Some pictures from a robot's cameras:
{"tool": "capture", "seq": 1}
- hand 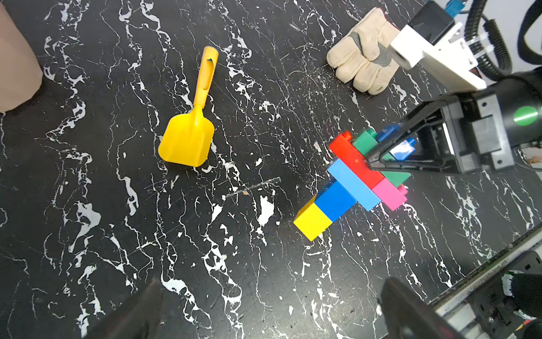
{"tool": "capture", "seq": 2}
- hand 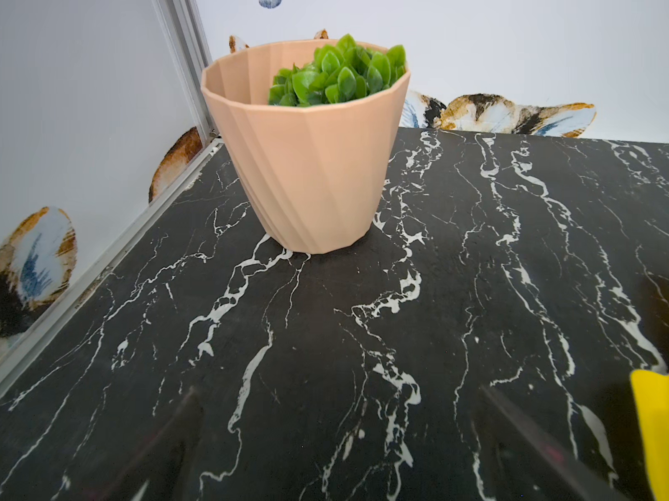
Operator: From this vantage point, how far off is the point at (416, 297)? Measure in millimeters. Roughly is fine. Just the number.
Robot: 207
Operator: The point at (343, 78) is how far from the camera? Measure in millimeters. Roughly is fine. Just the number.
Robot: 167
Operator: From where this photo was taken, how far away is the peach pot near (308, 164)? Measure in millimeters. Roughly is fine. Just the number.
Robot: 160
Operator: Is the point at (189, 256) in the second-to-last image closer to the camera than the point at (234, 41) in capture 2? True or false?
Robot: True.
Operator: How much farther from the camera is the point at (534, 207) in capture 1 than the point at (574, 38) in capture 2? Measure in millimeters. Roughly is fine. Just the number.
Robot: 170
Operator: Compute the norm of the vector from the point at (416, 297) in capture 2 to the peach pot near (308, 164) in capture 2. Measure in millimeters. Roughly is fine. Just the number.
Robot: 119
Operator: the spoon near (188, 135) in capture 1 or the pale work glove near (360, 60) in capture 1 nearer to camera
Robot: spoon
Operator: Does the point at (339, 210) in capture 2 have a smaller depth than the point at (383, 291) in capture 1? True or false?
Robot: False.
